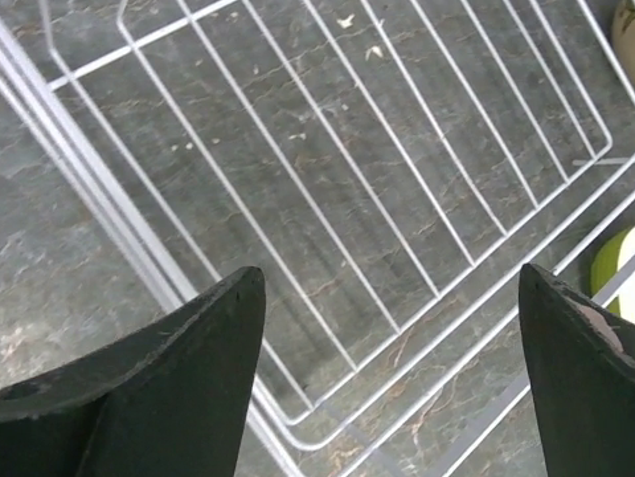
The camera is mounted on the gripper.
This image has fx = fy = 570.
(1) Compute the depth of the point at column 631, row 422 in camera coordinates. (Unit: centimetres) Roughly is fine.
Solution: 7 cm
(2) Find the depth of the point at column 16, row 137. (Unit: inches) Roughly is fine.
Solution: 11 in
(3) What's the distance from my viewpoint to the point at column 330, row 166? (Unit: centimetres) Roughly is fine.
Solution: 33 cm
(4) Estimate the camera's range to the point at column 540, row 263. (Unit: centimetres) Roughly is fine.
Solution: 36 cm
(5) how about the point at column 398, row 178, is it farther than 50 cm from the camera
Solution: no
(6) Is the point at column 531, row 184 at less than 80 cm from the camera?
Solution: yes
